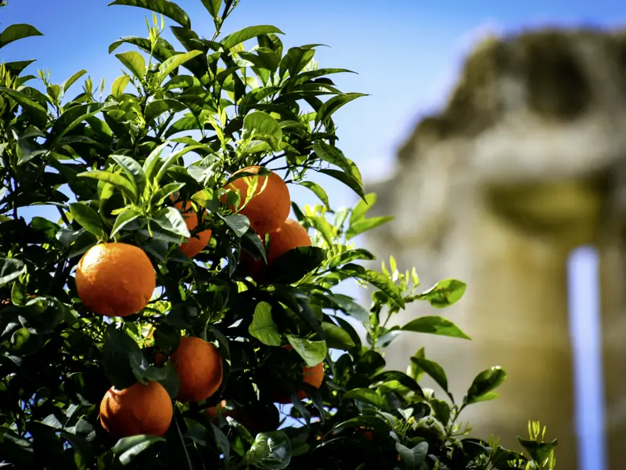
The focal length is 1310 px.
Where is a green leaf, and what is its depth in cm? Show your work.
Pixel: (434, 327)
Endpoints: (406, 323), (470, 338)
Apparent size = √((470 − 406)² + (338 − 323)²) = 66 px
Real size ≈ 7.2 cm
Distance = focal length × real size ÷ apparent size = 1310 × 7.2 ÷ 66 = 142.9 cm
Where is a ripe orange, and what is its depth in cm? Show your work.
Pixel: (115, 279)
Endpoints: (76, 275), (156, 283)
Apparent size = √((156 − 76)² + (283 − 275)²) = 80 px
Real size ≈ 6.9 cm
Distance = focal length × real size ÷ apparent size = 1310 × 6.9 ÷ 80 = 113.0 cm
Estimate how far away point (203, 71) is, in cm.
128.8
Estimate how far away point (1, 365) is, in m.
1.22
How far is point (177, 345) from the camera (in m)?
1.17
